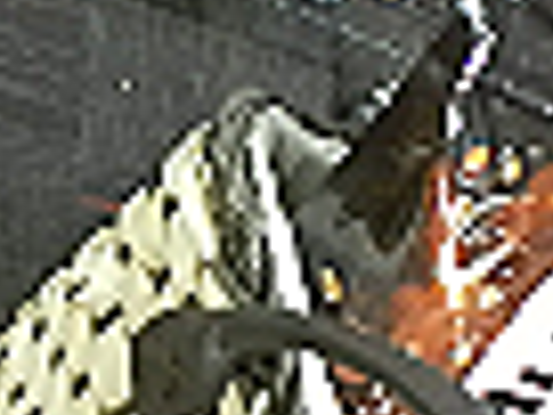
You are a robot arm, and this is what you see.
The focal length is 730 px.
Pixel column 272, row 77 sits 1.13 m from the camera.
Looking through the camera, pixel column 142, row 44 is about 1.01 m away.
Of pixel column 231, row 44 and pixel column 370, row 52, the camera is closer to pixel column 231, row 44.
